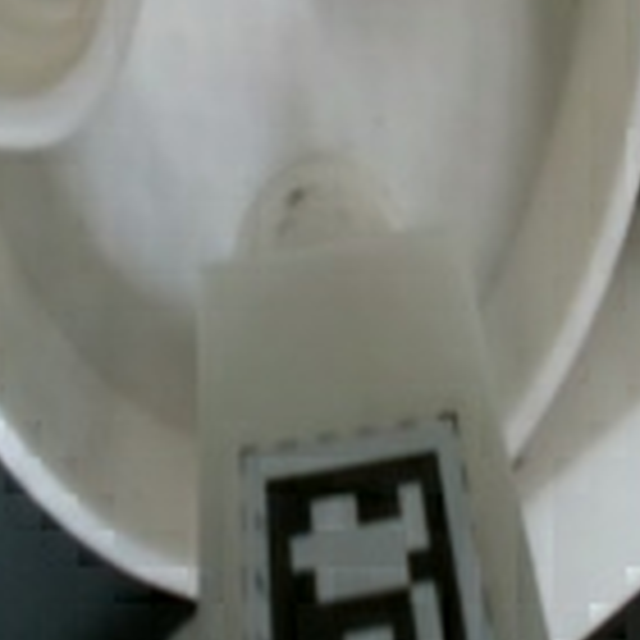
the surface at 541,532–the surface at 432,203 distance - 0.035m
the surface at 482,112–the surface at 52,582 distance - 0.095m
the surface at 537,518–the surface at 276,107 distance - 0.056m
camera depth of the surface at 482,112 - 0.116m
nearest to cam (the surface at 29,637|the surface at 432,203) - The surface at 432,203
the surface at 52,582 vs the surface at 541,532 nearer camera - The surface at 541,532
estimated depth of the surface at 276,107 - 0.118m
